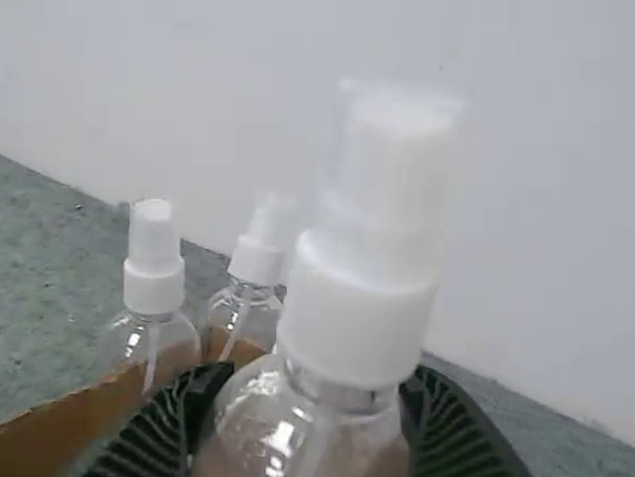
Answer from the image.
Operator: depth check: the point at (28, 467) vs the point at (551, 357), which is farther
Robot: point at (551, 357)
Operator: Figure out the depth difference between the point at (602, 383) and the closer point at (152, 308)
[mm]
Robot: 163
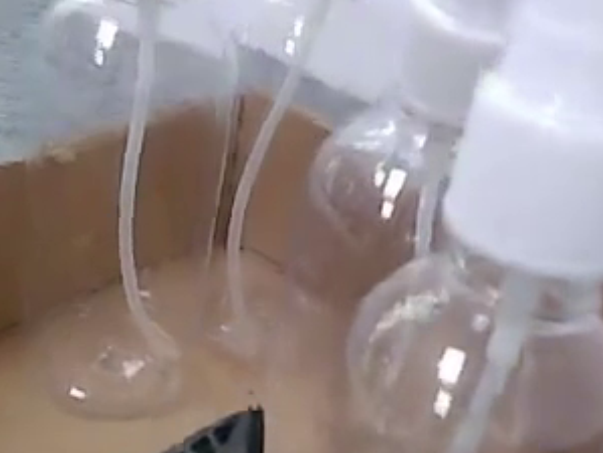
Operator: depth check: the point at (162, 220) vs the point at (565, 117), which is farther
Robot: point at (162, 220)
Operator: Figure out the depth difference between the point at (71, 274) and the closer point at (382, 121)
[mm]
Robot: 73
